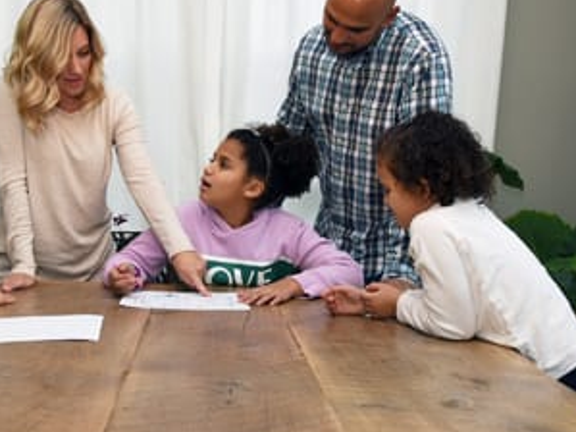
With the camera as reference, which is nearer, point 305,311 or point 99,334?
point 99,334

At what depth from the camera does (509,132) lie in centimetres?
316

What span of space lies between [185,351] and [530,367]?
1.63 ft

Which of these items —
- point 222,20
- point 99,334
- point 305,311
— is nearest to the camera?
point 99,334

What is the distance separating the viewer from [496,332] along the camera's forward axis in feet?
4.32

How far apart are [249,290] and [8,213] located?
586 mm

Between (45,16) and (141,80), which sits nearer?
(45,16)

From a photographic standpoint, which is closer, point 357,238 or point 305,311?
point 305,311

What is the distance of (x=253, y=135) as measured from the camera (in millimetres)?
1926

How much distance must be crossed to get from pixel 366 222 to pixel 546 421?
1098 mm

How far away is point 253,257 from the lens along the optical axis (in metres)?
1.88

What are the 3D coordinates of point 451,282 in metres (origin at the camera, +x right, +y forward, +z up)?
(0.26, 1.30, -0.11)

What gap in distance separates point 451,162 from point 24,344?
82 centimetres

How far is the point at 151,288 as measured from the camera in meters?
1.74

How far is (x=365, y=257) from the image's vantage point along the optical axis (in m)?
1.95

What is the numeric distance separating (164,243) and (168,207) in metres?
0.08

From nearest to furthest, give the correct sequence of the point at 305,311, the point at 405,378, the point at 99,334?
the point at 405,378 → the point at 99,334 → the point at 305,311

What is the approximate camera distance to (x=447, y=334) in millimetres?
1304

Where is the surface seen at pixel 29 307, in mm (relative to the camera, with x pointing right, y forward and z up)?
(-490, 1442, -174)

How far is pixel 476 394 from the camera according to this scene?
98 centimetres

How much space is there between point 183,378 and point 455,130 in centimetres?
80

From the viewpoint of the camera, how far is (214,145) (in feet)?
9.60

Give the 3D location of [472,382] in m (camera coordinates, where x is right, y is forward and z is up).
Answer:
(0.24, 1.04, -0.22)
